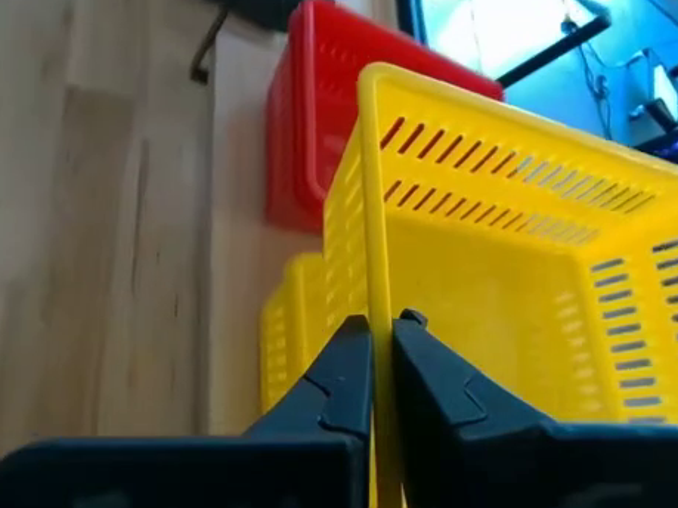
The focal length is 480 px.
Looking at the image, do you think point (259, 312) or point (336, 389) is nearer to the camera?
point (336, 389)

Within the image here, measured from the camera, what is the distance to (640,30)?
3.882 m

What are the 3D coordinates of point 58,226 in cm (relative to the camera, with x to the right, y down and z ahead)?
(-15.3, -1.5, 25.8)

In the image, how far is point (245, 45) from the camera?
11.99 inches

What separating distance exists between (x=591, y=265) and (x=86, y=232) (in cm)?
26.5

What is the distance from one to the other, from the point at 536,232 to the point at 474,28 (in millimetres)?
2632

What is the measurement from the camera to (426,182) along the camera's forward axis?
0.601ft

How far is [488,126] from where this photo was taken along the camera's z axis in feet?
0.534

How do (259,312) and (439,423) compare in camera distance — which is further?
(259,312)

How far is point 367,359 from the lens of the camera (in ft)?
0.268

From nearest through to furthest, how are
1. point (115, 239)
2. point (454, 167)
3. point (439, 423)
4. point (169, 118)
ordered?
point (439, 423)
point (454, 167)
point (115, 239)
point (169, 118)

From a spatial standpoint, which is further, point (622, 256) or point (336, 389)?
point (622, 256)

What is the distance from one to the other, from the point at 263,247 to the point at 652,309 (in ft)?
0.630

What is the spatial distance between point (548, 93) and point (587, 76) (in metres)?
0.617

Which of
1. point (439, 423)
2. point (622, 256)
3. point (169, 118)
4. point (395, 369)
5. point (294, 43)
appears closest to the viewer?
point (439, 423)

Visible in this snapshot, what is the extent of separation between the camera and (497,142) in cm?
17.0

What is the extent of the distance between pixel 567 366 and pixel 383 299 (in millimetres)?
145

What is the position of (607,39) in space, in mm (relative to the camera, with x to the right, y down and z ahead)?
(1937, -1550, 3479)

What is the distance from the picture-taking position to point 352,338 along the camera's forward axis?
0.092 metres

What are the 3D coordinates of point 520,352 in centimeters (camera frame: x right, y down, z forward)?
(7.6, 4.1, 20.2)

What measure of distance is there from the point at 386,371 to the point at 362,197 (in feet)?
0.146

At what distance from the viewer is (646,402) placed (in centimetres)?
20.0

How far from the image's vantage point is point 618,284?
0.219 meters
